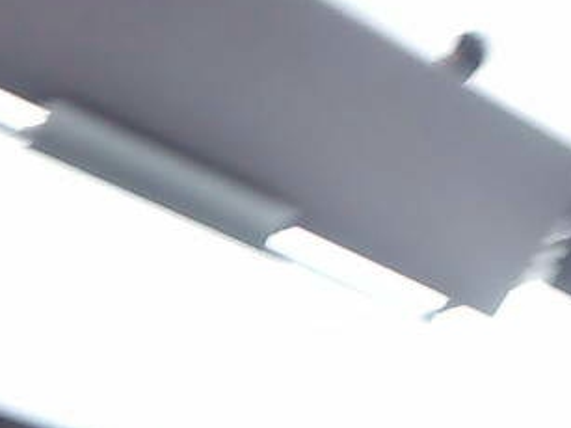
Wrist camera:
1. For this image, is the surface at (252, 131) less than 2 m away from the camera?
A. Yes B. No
A.
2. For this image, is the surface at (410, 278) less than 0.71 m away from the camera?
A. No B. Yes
A.
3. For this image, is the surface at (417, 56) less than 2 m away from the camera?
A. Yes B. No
A.
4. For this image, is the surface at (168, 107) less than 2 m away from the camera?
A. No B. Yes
B.
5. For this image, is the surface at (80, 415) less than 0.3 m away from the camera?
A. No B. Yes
A.
